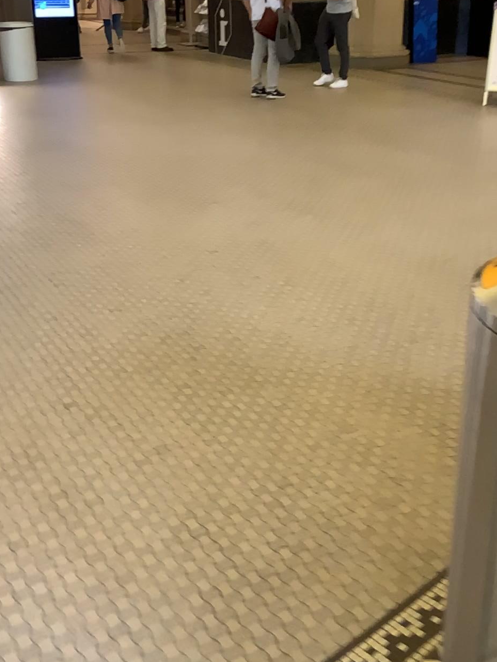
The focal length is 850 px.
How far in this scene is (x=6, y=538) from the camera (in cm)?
236

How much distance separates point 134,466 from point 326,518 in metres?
0.63

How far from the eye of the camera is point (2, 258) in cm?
445

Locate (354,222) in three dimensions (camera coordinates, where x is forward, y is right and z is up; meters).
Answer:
(4.94, 0.62, 0.64)

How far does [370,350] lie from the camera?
3.39 meters

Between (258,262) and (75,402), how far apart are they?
1.60 m

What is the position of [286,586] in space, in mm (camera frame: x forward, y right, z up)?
(2165, 97, -634)

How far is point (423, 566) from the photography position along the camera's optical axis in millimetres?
2228

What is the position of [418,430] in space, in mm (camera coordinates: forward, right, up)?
(2835, 567, -329)

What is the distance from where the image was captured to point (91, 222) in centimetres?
498

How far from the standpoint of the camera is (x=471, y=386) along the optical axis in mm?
1302

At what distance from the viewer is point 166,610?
2094 millimetres

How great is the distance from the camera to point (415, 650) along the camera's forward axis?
196 centimetres

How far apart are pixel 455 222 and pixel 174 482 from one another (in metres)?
2.93

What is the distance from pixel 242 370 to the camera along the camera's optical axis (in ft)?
10.7
